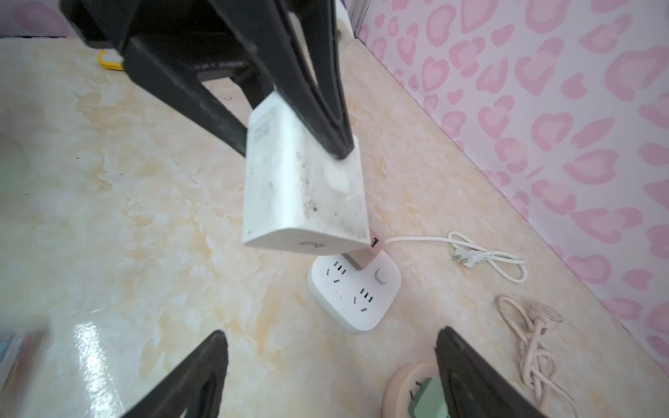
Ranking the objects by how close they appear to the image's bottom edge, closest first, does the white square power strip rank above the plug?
yes
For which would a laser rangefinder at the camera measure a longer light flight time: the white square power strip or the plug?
the white square power strip
